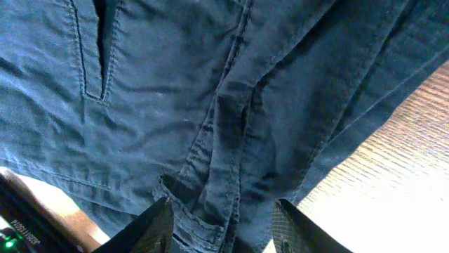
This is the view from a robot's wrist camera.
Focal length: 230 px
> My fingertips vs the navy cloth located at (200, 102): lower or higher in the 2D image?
lower
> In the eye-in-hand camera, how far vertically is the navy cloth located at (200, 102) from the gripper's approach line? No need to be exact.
34 mm up
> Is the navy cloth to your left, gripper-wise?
yes
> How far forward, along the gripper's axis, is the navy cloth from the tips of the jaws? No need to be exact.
about 36 mm
